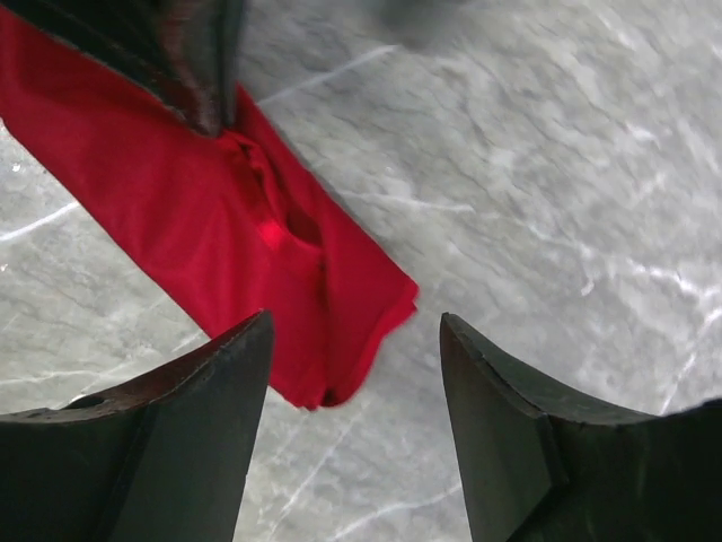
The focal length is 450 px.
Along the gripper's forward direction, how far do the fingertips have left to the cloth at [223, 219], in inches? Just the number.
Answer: 2
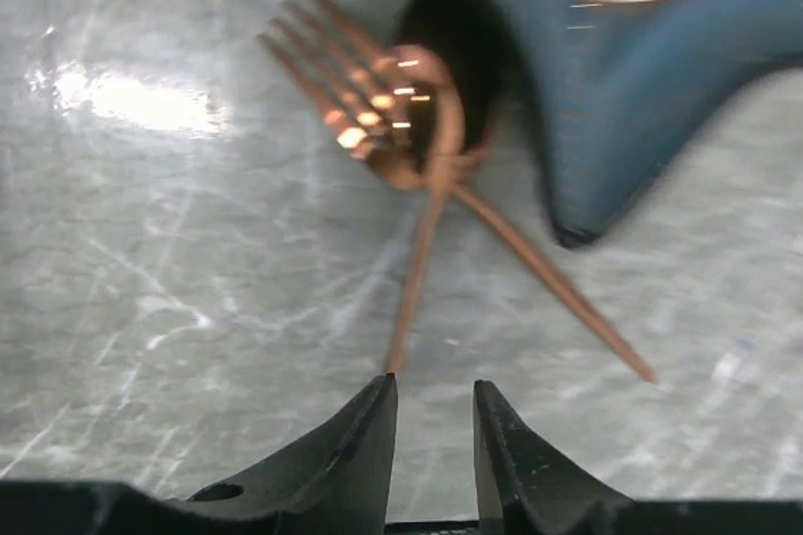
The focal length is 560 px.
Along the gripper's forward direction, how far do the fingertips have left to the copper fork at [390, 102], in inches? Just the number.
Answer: 3
